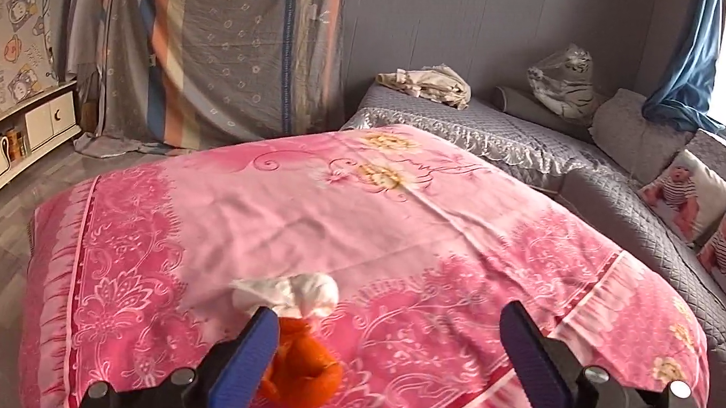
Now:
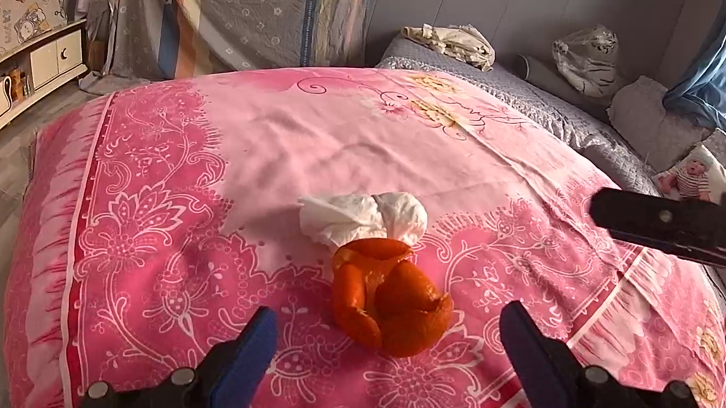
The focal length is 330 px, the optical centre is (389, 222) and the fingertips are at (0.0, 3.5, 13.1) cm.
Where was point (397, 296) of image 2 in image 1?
[296, 363]
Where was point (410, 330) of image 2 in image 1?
[300, 391]
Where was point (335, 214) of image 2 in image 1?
[255, 297]
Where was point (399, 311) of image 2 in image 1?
[297, 375]
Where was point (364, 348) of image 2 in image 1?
[276, 403]
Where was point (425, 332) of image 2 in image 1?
[312, 394]
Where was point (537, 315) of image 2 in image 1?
[447, 371]
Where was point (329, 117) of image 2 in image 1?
[276, 195]
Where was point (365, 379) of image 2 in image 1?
out of view
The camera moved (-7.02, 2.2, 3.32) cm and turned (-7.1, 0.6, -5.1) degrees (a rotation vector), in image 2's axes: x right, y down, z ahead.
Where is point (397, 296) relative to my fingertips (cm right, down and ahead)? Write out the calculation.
Match in image 1: (296, 363)
Lens distortion: too large to triangulate
Estimated depth: about 15.6 cm
Right of the camera = (x - centre x) * depth / focal length = (397 - 389) * 15.6 / 330 = 0.4 cm
Down from the camera = (y - centre y) * depth / focal length = (296 - 222) * 15.6 / 330 = 3.5 cm
Offset = (right, down, depth) - fingertips = (0.4, 3.5, 15.6) - (0.0, 3.5, 13.1) = (0.4, 0.0, 2.5) cm
If I closed now, would that point be between the fingertips? no
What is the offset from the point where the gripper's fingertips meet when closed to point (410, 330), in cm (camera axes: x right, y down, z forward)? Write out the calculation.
Match in image 1: (300, 391)
Lens distortion: too large to triangulate
Estimated depth: about 14.3 cm
Right of the camera: about 0.9 cm
Down from the camera: about 4.9 cm
Offset = (right, down, depth) - fingertips = (0.9, 4.9, 14.3) - (0.0, 3.5, 13.1) = (0.9, 1.4, 1.2) cm
If I closed now, would that point be between the fingertips? maybe
